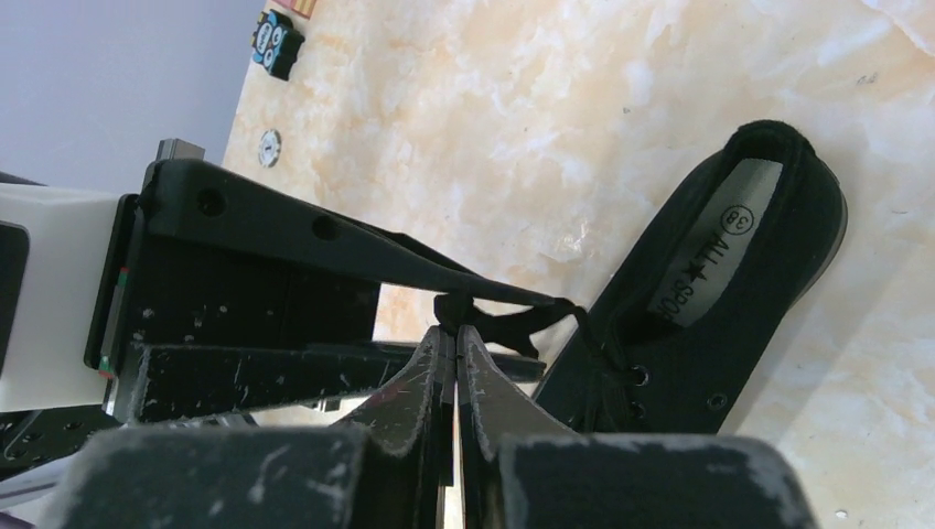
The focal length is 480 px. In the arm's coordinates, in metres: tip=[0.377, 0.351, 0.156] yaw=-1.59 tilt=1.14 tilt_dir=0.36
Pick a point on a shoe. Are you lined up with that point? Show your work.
Shoe: pixel (738, 245)
Spot straight below the gripper: (586, 333)
Gap right in the image ~ 0.066 m
Gap up in the image ~ 0.032 m
Image right, in the arm's axes = (cos(yaw), sin(yaw)) = (cos(-1.59), sin(-1.59)) = (-0.019, -1.000)
Image up, in the arm's axes = (-sin(yaw), cos(yaw)) = (1.000, -0.019)
Move = gap right * image right + gap up * image up = 0.066 * (-0.019, -1.000) + 0.032 * (1.000, -0.019) = (0.031, -0.067) m
Target = tip + move = (0.377, 0.351) + (0.031, -0.067) = (0.408, 0.284) m
Distance to move = sqrt(0.031**2 + (-0.067)**2) = 0.074 m
Lined up (within 0.02 m)? 0.074 >= 0.02, so no
